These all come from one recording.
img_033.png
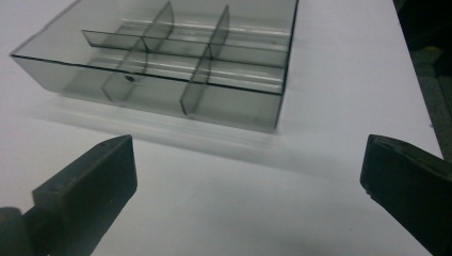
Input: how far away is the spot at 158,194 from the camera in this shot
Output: It's about 13.8 cm away.
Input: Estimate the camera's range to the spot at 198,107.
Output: 15.1 cm.
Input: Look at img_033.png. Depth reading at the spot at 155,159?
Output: It's roughly 15.2 cm from the lens.
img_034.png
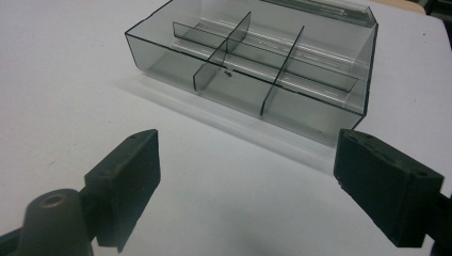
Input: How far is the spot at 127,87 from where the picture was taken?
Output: Roughly 20.8 cm.
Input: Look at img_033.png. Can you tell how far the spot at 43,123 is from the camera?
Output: The depth is 17.8 cm.
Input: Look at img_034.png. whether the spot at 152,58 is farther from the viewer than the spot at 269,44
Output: no
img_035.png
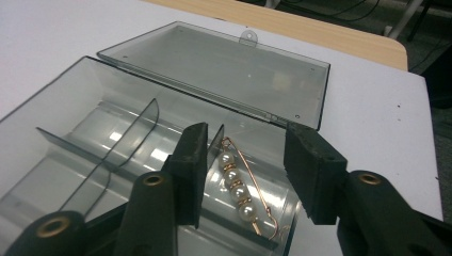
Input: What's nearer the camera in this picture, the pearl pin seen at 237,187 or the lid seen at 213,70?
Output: Looks like the pearl pin.
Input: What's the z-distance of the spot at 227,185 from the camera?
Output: It's about 16.4 cm away.
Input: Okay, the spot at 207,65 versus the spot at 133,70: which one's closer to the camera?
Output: It's the spot at 133,70.
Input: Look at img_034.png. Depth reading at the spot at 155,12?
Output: Roughly 20.1 cm.
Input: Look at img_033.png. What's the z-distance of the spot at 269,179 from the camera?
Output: It's 13.8 cm away.
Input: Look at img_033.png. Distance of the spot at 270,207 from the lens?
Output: It's roughly 12.9 cm from the lens.
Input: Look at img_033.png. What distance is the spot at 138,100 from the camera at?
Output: Estimated at 16.3 cm.
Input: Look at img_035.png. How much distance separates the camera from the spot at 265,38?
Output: Maybe 27.6 cm.
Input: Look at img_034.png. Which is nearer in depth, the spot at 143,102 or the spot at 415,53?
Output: The nearer one is the spot at 143,102.
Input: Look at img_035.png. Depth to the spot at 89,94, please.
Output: About 19.5 cm.
